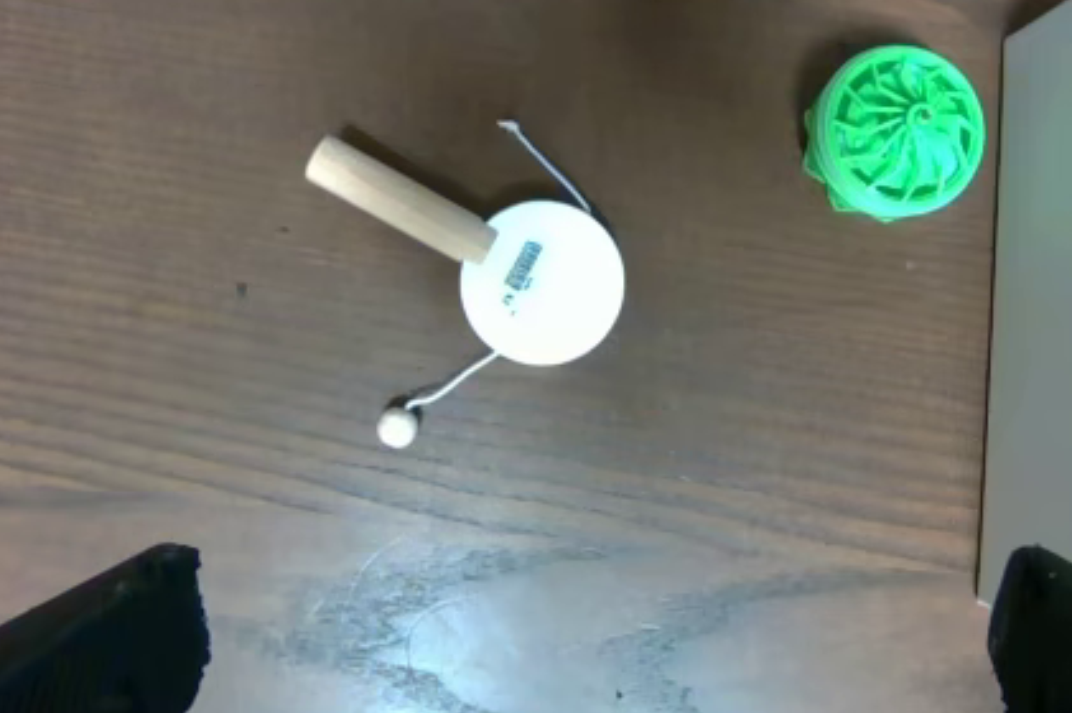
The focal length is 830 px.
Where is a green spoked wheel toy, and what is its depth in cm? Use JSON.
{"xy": [895, 120], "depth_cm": 24.4}
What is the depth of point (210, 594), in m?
0.253
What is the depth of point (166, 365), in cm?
25.5
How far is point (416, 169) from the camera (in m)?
0.262
